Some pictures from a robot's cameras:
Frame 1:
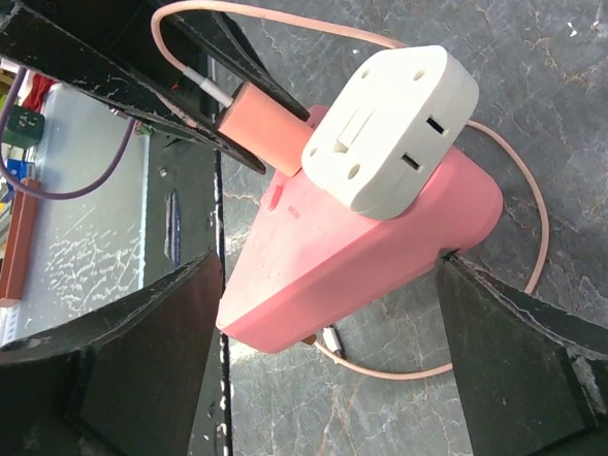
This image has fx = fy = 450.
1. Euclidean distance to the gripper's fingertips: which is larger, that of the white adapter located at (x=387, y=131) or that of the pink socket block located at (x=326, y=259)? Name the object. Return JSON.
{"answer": "white adapter"}
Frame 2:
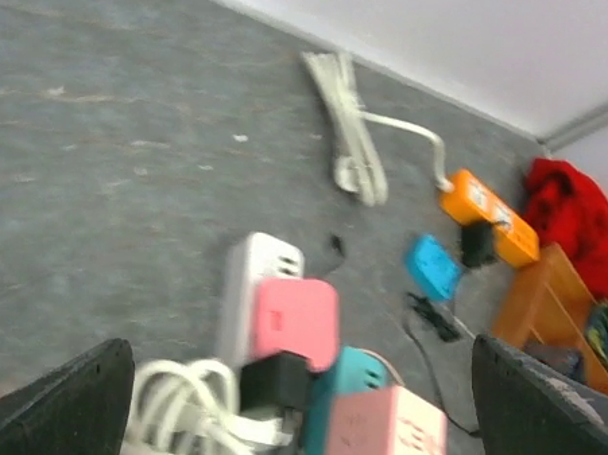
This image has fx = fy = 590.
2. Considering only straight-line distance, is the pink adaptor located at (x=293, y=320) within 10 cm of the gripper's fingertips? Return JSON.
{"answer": false}
